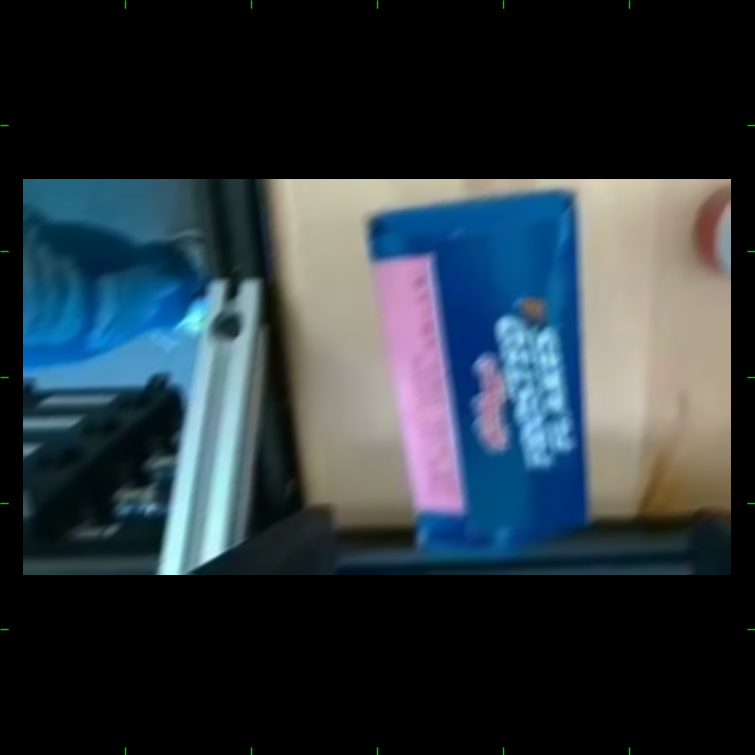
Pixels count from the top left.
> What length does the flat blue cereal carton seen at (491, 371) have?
Roughly 7.2 centimetres
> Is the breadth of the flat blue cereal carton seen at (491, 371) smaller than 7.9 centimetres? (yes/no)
Yes
